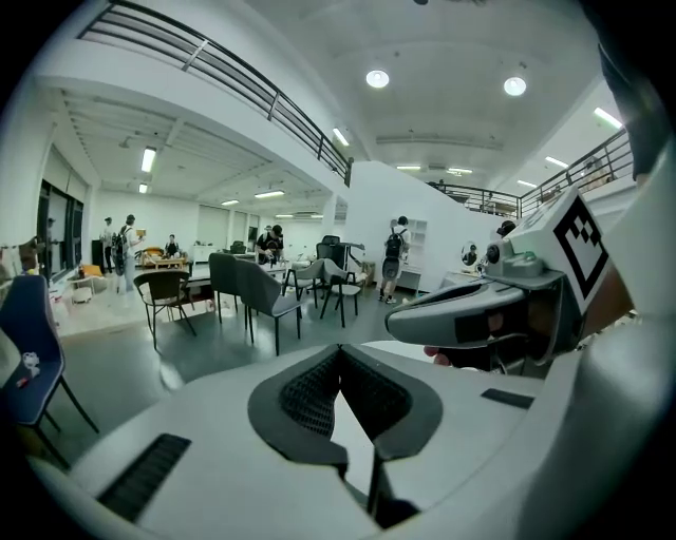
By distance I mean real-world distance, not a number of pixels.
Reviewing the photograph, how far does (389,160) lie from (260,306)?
9.631 meters

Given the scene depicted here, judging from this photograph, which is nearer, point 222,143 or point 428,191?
point 222,143

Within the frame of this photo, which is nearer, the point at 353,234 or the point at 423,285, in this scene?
the point at 423,285

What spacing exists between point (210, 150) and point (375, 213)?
13.982 ft

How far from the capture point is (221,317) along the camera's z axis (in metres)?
1.620

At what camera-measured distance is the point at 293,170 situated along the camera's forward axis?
288.9 centimetres

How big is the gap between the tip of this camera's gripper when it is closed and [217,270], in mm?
1740

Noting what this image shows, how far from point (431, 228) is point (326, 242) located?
2873 millimetres

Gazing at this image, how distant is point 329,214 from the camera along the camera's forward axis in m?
4.170

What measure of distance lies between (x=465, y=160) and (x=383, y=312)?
8801mm

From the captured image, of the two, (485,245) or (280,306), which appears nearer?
(280,306)

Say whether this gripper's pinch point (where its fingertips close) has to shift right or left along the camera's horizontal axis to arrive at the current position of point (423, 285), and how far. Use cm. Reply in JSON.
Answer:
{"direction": "right", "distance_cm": 221.9}

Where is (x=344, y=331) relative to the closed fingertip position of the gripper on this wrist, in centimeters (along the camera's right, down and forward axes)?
(7.6, 76.3, 179.8)

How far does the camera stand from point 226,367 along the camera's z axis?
1016 mm

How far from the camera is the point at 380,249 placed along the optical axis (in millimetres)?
4395

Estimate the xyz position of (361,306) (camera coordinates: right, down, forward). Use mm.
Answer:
(427, 725, 2826)

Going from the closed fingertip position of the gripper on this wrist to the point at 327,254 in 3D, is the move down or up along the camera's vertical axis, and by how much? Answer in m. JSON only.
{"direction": "up", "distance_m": 0.271}

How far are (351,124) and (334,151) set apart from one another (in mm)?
1181

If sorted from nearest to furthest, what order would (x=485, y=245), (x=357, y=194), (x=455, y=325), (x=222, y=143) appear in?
(x=455, y=325), (x=222, y=143), (x=485, y=245), (x=357, y=194)

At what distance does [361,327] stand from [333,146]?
4632 mm

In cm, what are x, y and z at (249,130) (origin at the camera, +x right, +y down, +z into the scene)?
(-126.6, -196.0, 170.7)

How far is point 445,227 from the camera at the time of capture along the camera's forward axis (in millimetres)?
3690

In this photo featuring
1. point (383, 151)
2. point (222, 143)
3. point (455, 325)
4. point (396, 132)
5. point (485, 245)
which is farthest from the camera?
point (383, 151)

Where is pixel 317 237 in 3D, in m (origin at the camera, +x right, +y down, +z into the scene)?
(-0.951, -1.318, 7.252)

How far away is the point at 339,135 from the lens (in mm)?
5614

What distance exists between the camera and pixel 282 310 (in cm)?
128.3

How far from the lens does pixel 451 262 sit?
3643 millimetres
